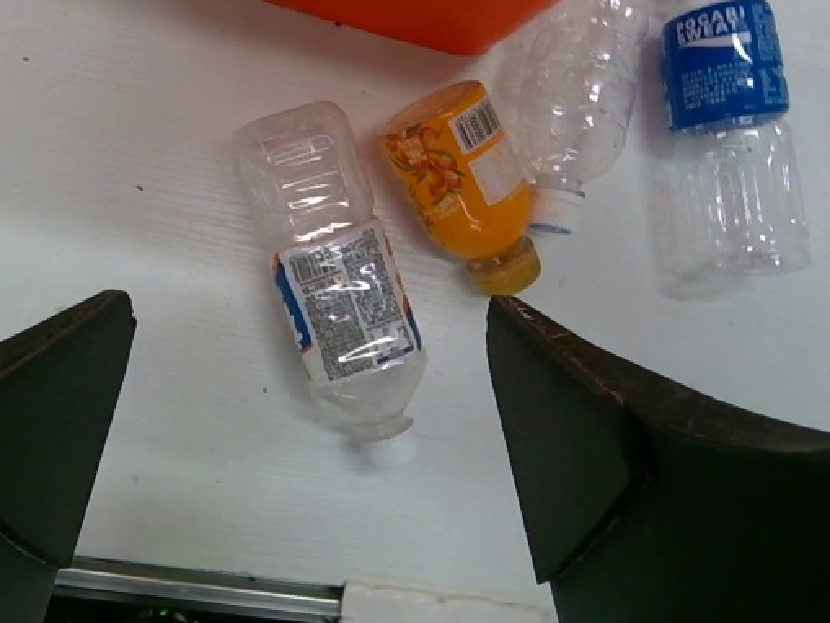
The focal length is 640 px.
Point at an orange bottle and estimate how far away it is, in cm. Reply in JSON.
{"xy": [447, 149], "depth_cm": 32.6}
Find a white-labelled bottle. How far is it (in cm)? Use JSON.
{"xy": [574, 93], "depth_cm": 36.6}
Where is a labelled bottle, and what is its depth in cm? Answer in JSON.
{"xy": [310, 194], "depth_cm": 32.5}
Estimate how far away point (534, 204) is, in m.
0.365
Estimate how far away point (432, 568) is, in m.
0.386
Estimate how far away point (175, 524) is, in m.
0.365
